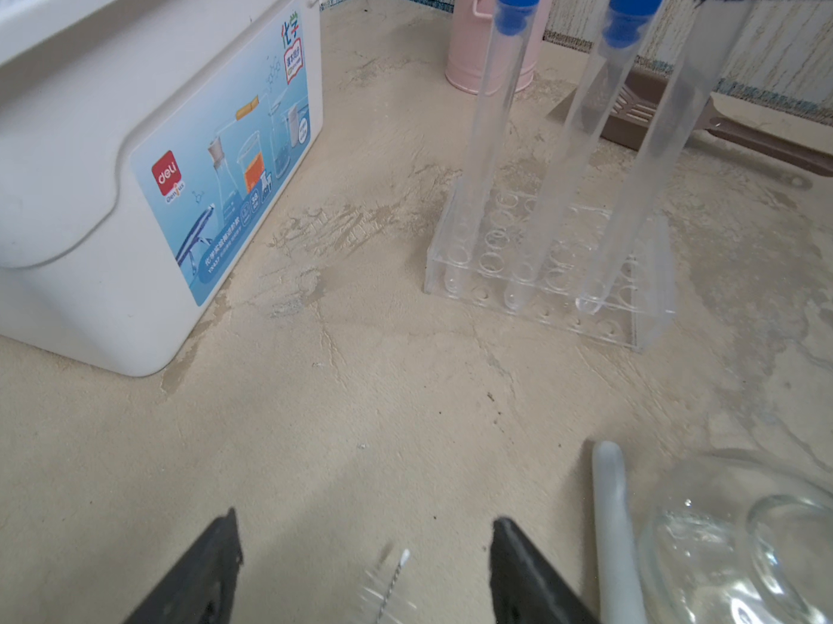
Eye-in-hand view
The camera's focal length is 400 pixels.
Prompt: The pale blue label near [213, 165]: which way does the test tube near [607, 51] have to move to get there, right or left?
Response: left

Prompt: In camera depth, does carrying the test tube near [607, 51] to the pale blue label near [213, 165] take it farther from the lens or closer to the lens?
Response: farther

